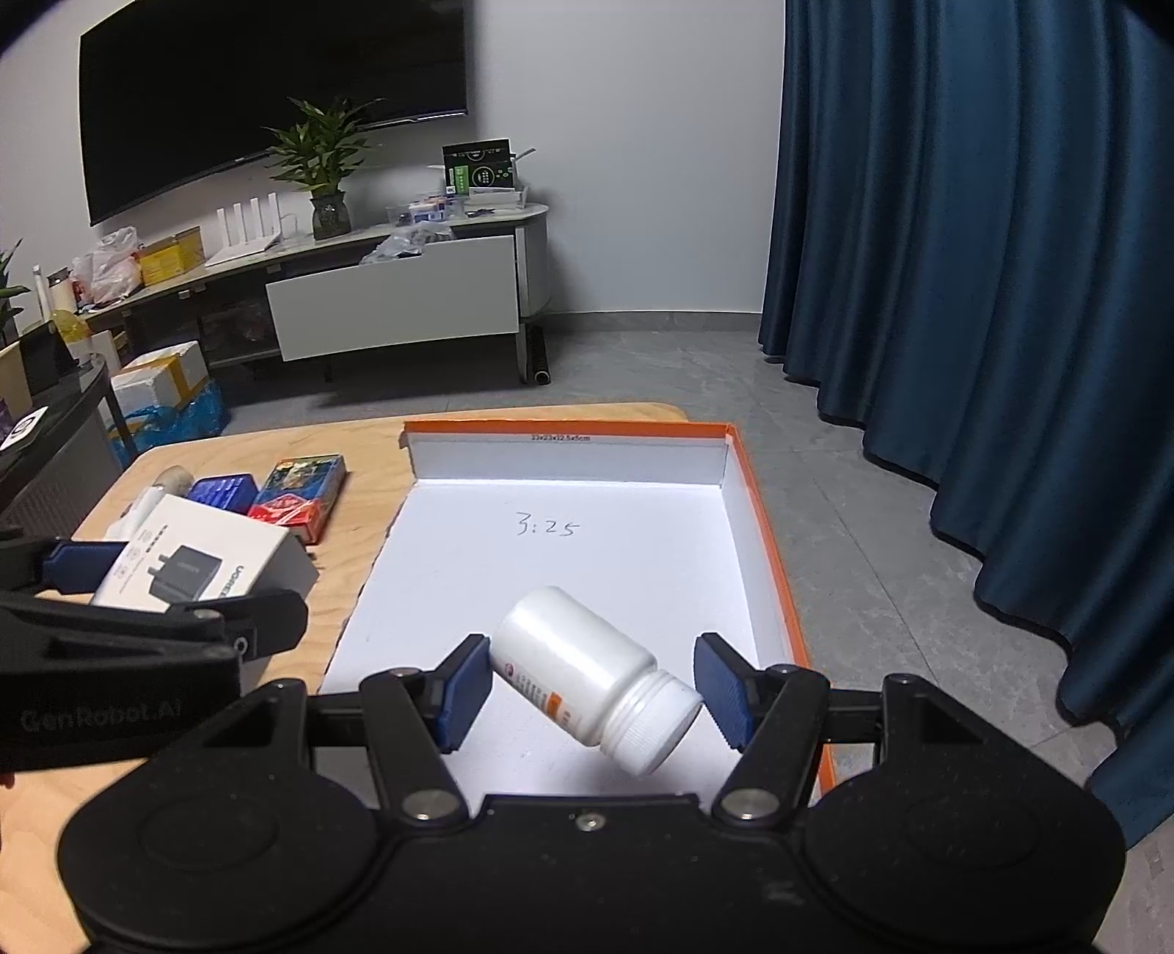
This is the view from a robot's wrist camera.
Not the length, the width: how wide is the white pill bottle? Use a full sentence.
The estimated width of the white pill bottle is 27 mm.
